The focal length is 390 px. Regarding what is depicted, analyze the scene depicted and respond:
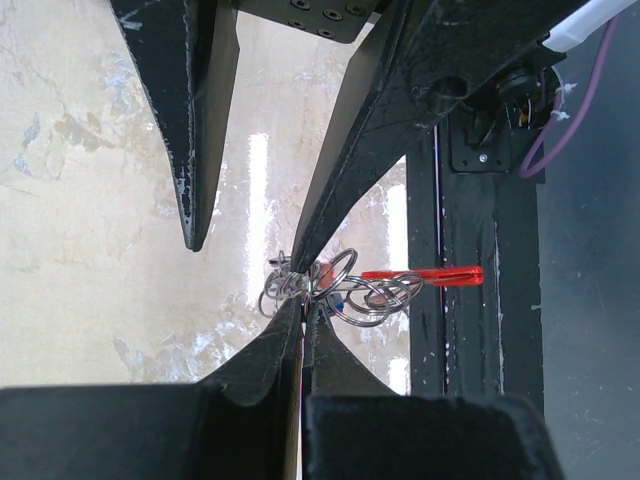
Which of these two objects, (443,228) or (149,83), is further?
(443,228)

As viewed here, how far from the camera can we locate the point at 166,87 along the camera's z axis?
3.34 inches

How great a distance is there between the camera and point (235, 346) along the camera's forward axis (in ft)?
1.46

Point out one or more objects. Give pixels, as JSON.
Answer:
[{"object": "red fob", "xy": [425, 275]}]

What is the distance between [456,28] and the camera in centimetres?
6.8

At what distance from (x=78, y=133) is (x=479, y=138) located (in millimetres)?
474

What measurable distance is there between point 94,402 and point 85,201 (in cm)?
49.8

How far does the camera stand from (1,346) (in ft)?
1.44

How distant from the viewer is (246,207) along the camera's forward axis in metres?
0.46

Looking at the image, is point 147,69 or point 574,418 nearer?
point 147,69

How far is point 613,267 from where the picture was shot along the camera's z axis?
1.490ft

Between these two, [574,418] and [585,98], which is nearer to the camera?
[585,98]

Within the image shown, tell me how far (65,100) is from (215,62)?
0.48 m

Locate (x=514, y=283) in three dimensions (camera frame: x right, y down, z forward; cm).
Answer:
(21.9, 4.7, 45.1)

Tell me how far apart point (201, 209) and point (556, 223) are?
461 mm

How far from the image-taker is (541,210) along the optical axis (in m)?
0.46

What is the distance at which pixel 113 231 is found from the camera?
450 millimetres

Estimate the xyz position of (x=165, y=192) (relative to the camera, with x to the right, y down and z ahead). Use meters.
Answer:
(-0.188, -0.059, 0.455)
